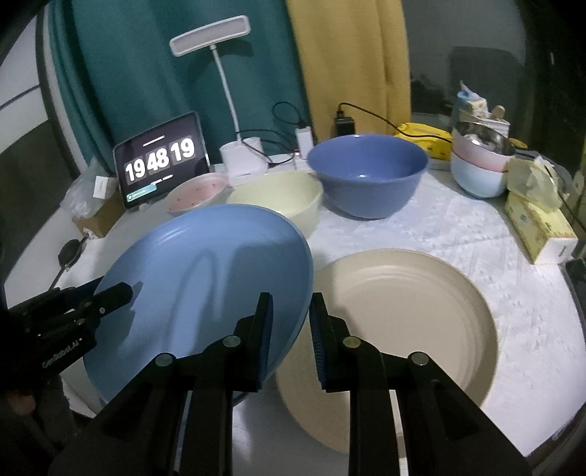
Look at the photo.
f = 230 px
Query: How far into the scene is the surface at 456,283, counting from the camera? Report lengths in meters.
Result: It's about 0.176 m away.
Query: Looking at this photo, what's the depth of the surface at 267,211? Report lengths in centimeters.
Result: It's 18.3 cm away.
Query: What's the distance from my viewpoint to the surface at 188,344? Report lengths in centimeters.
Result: About 13.4 cm.
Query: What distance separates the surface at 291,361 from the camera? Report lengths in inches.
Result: Its depth is about 6.7 in.
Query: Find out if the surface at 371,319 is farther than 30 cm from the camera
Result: No.
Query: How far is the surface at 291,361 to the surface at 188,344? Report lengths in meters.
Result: Roughly 0.086 m in a straight line.
